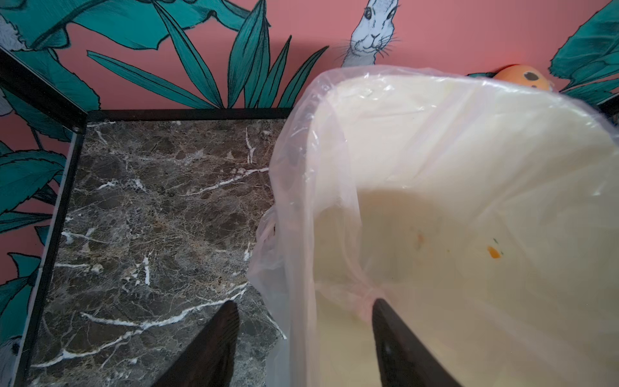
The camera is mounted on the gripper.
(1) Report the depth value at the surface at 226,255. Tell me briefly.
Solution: Measured from the camera, the surface at 226,255 is 34.8 cm away.
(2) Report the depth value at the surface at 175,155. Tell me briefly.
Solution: Measured from the camera, the surface at 175,155 is 39.0 cm away.
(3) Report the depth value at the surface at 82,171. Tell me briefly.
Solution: Measured from the camera, the surface at 82,171 is 36.8 cm away.
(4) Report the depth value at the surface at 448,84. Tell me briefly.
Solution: Measured from the camera, the surface at 448,84 is 14.8 cm away.
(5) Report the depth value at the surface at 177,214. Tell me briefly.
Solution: Measured from the camera, the surface at 177,214 is 36.0 cm away.
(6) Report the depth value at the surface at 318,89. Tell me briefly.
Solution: Measured from the camera, the surface at 318,89 is 13.0 cm away.
